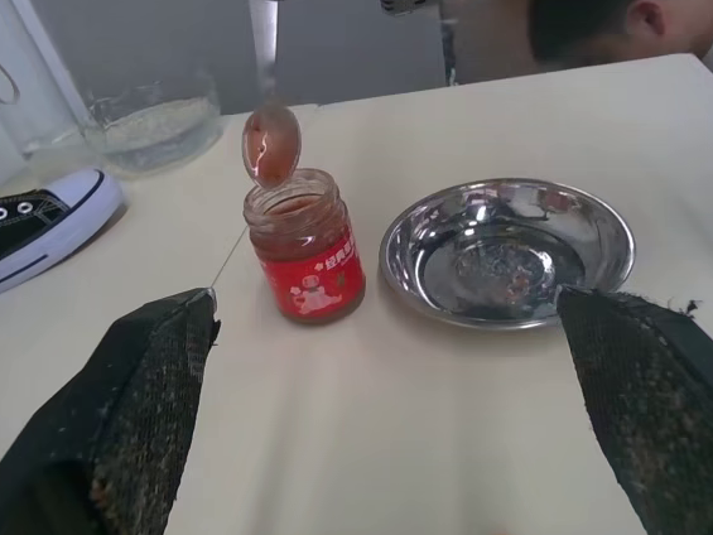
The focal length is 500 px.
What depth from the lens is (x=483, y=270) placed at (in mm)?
304

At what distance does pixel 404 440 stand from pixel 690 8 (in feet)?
2.749

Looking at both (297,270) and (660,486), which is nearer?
(660,486)

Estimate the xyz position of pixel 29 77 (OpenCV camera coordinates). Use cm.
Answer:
(-35.7, -20.8, 52.1)

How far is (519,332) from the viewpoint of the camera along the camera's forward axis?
271 millimetres

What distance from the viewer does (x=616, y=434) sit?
81 mm

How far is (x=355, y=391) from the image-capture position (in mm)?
263

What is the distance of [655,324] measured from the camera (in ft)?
0.236

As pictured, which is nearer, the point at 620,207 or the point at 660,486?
the point at 660,486

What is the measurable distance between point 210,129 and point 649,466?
60.1 cm

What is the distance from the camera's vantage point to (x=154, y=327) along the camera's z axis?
0.073 metres

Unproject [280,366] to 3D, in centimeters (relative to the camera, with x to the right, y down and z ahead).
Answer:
(-4.4, 5.8, 28.9)

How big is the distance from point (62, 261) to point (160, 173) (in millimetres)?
160

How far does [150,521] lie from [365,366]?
0.697 feet

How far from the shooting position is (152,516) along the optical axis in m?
0.067

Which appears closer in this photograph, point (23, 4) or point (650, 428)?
point (650, 428)

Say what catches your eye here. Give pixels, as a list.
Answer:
- small clear glass jar [307,258]

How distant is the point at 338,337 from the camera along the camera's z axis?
0.973 feet
